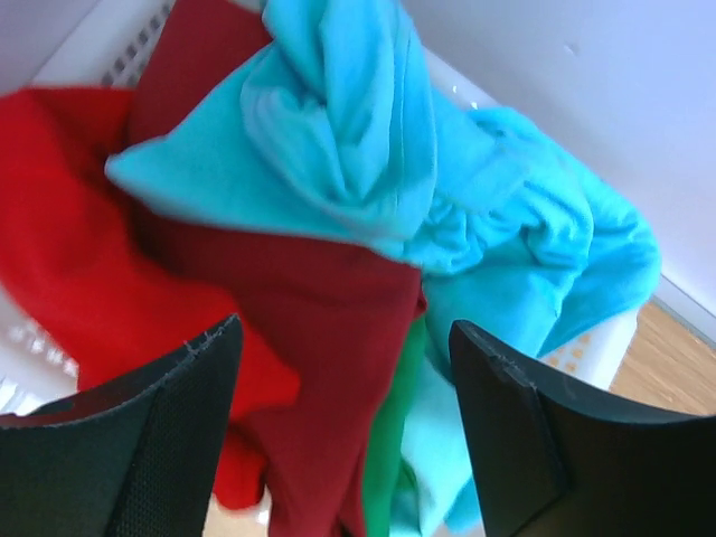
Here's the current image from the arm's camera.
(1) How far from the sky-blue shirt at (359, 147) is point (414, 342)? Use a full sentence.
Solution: Measured in 3D, the distance from point (414, 342) to the sky-blue shirt at (359, 147) is 10.5 centimeters.
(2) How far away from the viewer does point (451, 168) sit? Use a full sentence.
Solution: Point (451, 168) sits 22.2 centimeters from the camera.
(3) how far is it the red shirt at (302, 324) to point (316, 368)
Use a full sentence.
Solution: The segment joining the red shirt at (302, 324) and point (316, 368) has a length of 2.0 centimeters.
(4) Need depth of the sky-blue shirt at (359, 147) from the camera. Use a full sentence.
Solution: The distance from the camera to the sky-blue shirt at (359, 147) is 18.4 centimeters.
